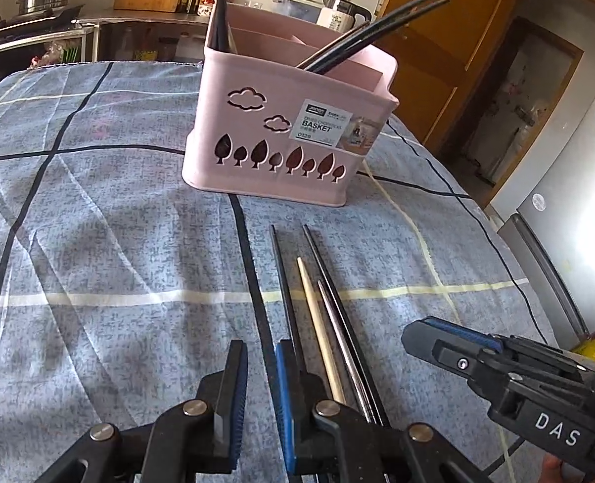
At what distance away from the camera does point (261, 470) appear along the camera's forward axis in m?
0.111

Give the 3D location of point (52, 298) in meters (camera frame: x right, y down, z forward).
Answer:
(-0.133, 0.028, 0.124)

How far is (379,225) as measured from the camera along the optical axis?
27.2 cm

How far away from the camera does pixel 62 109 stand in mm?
252

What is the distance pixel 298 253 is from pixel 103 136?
0.701 feet

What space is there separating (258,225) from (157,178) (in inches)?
3.64

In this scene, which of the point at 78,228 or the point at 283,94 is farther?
the point at 283,94

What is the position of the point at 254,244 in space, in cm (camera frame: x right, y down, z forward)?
(-2.9, 0.2, 20.5)

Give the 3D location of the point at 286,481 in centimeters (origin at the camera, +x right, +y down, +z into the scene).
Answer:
(-0.2, 11.3, 11.1)

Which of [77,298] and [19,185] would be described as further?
[19,185]

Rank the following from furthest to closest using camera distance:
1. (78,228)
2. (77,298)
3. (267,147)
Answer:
(267,147) → (78,228) → (77,298)

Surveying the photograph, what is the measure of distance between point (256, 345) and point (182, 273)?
60 millimetres

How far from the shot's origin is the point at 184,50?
1165 mm

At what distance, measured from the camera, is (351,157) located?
244mm

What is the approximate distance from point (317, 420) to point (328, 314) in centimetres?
11.6

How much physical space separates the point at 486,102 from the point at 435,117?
173.0 cm

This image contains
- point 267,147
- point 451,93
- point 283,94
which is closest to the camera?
point 283,94

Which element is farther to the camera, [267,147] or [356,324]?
[267,147]

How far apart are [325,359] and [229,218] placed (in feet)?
0.386

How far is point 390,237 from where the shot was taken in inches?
10.55

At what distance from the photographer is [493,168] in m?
3.372

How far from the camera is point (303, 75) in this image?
0.181m

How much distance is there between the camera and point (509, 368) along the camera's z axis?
0.333ft
